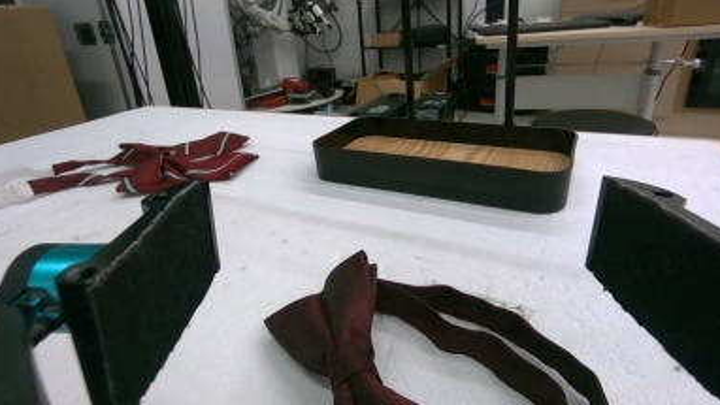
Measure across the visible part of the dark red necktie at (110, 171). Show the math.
Physical size ≈ 20.5 cm
Opposite edges: (28, 181), (255, 154)
Size in pixels = sqrt((255 - 28)^2 + (181 - 154)^2) = 229 px
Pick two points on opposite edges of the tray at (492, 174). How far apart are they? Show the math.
Physical size ≈ 18.6 cm
Opposite edges: (314, 155), (570, 172)
Size in pixels = sqrt((570 - 314)^2 + (172 - 155)^2) = 257 px
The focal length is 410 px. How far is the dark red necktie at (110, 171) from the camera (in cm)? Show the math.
Depth = focal length * physical size / size in pixels = 410 * 20.5 / 229 = 36.7 cm
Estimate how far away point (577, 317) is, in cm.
18.0
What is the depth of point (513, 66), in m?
0.33
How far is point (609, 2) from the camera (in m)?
2.10
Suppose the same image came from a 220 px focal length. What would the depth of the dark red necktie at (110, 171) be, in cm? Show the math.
Depth = focal length * physical size / size in pixels = 220 * 20.5 / 229 = 19.7 cm
